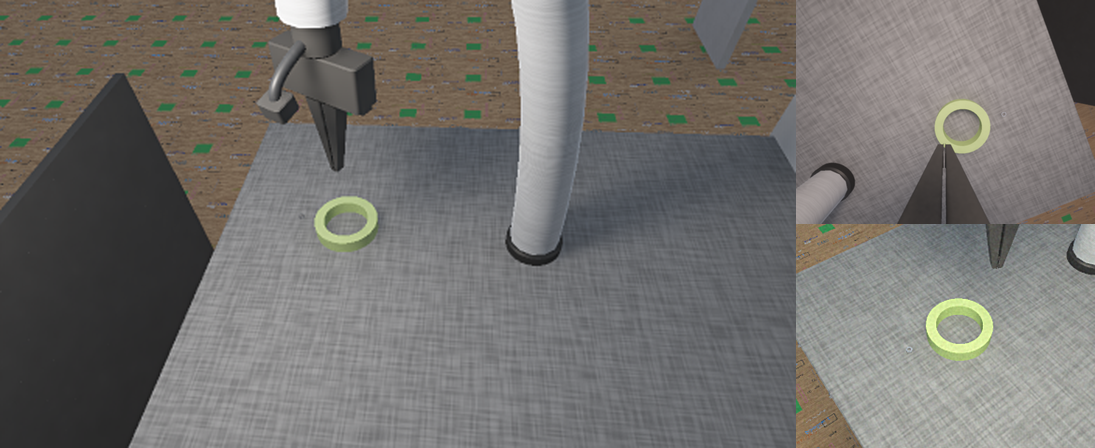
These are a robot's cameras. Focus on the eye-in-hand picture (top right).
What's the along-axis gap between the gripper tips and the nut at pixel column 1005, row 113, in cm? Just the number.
17.2
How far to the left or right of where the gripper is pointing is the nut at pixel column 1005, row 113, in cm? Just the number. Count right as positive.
+12.3
